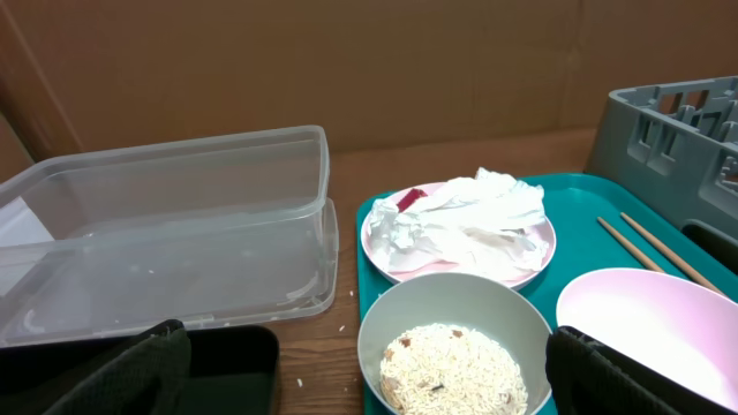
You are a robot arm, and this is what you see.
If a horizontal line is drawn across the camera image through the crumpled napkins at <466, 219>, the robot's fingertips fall below it.
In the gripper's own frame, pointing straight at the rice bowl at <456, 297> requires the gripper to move down.
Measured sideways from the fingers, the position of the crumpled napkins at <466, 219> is 9.3cm right.
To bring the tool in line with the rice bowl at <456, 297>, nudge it right.
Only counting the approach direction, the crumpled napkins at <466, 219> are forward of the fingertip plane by 25.2cm.
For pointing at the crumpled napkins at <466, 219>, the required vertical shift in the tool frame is down.
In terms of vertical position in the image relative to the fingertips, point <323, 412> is further down.
